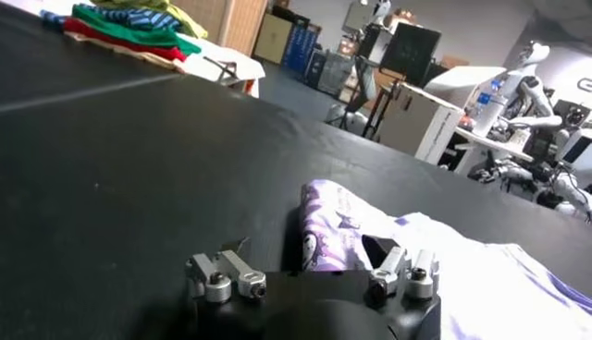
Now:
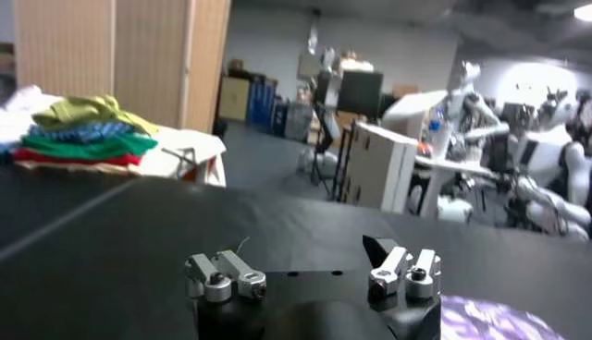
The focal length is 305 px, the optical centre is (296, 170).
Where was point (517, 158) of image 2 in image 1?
[563, 153]
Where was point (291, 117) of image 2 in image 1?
[328, 69]
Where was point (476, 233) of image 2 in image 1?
[513, 202]
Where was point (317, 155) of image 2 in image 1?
[348, 112]
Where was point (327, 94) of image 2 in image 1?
[373, 50]
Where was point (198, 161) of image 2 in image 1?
[238, 77]
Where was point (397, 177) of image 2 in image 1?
[432, 143]
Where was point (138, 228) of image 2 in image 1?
[181, 112]
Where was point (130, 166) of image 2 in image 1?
[176, 61]
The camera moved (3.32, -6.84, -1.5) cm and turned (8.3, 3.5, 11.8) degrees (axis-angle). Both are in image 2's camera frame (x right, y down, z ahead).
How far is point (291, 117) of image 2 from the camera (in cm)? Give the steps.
In image 1: (328, 69)
Lens distortion: small
With the camera's turn undone = (328, 69) rotated by (-8.3, -3.5, -11.8) degrees = (292, 114)
Parallax in y = 114 - 117 = -3 px, too small to triangulate
Estimated depth ≈ 645.9 cm
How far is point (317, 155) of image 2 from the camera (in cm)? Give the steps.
In image 1: (348, 112)
Lens distortion: small
With the camera's turn undone = (348, 112) rotated by (-8.3, -3.5, -11.8) degrees = (320, 150)
Parallax in y = 150 - 155 = -5 px, too small to triangulate
Estimated depth ≈ 407.6 cm
